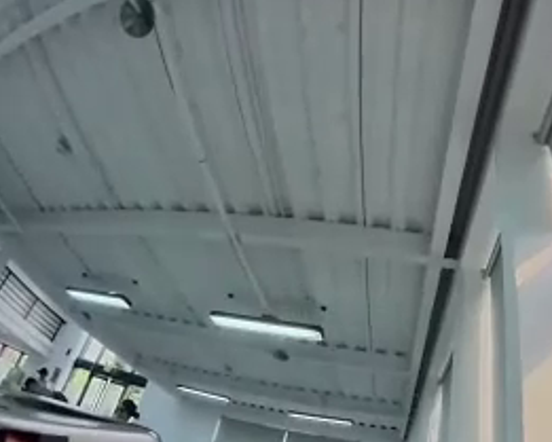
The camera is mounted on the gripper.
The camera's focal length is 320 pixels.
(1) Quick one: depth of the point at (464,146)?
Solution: Its depth is about 54.5 in.
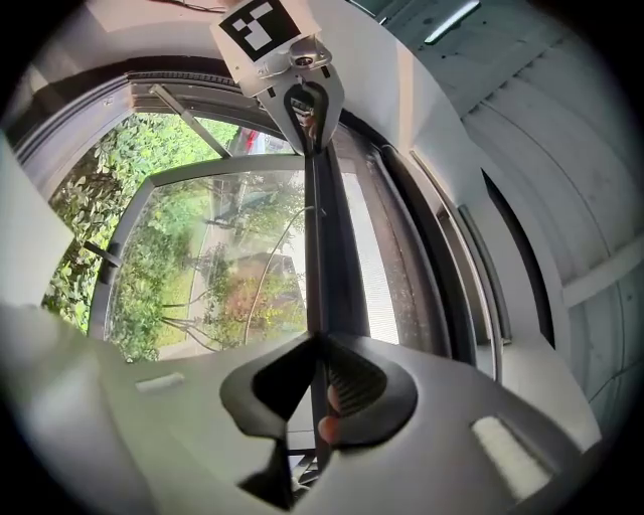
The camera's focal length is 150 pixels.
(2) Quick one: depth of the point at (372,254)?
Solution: Its depth is about 13.2 in.
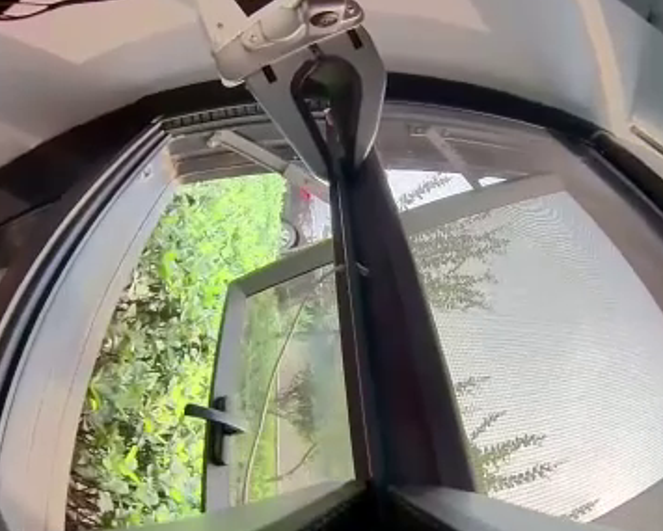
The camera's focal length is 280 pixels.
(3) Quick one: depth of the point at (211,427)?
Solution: Its depth is about 16.3 in.
